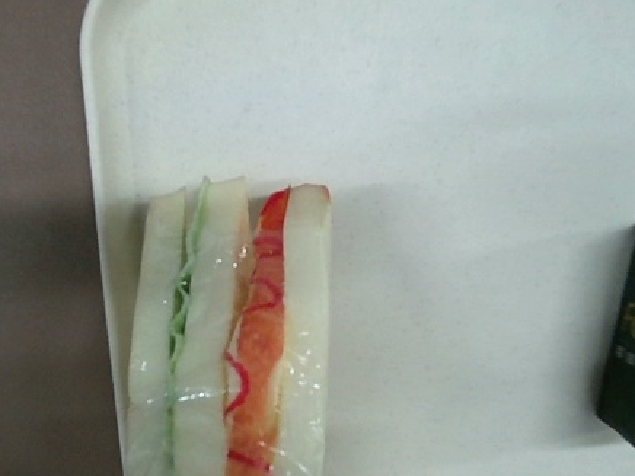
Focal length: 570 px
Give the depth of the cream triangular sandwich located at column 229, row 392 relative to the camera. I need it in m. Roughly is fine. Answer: 0.12 meters.
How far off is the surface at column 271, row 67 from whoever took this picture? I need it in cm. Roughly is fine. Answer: 19 centimeters.
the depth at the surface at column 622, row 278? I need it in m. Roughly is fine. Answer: 0.20 meters.
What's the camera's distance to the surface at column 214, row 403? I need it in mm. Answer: 119 millimeters.
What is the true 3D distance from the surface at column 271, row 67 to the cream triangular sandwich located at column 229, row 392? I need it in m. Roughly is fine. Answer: 0.11 meters.
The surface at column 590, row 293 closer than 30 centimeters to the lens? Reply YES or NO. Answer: YES.
